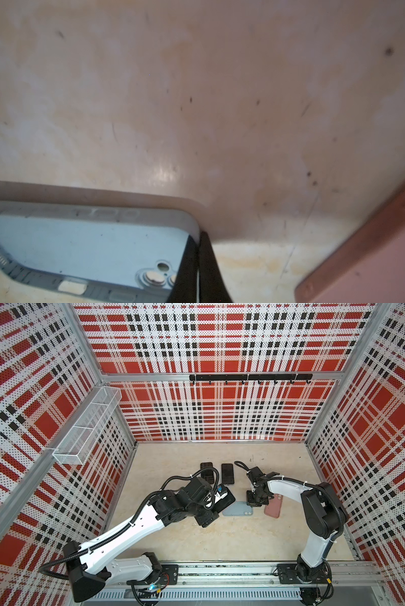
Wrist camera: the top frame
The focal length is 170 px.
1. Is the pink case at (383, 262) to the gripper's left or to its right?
right
